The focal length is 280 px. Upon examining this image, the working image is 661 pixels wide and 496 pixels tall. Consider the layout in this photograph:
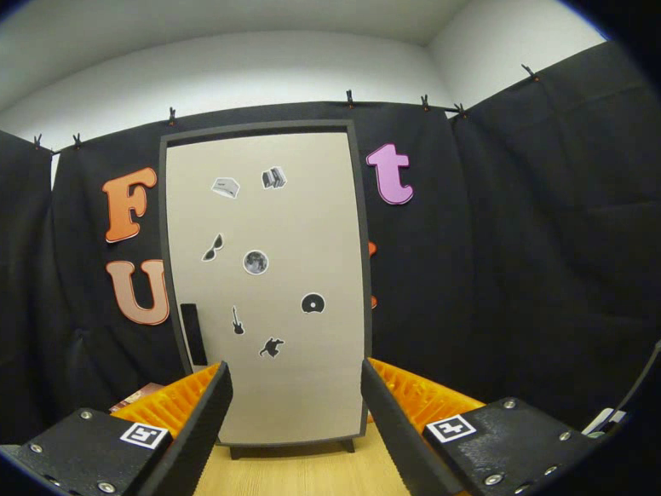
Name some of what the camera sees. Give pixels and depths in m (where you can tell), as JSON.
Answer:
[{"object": "shoe cabinet", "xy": [267, 290], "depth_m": 0.473}, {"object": "pale wood-grain floor", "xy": [296, 490]}, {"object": "black cloth wall", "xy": [509, 273], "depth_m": 0.972}, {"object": "dark handle", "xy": [192, 332], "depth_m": 0.428}]

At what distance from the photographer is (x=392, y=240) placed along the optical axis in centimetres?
106.5

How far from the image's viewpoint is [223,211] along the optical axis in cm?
45.9

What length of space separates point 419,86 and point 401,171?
0.815 m

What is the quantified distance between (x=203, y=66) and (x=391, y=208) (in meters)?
1.338

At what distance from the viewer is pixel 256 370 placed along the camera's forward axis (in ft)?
1.556

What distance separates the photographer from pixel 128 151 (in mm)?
889

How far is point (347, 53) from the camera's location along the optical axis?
1.275 meters

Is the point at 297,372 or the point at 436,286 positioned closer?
the point at 297,372

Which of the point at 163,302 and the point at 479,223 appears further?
the point at 479,223

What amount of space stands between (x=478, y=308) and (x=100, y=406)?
178.3 cm

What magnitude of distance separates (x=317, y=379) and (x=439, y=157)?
110.0 centimetres

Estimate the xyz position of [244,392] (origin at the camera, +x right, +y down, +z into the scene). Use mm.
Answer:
(-163, 337, 474)

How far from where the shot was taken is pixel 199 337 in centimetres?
42.8

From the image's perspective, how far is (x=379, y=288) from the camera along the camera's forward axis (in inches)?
41.47

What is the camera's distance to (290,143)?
475mm

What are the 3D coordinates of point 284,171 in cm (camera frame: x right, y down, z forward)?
(-8.0, -15.6, 47.4)
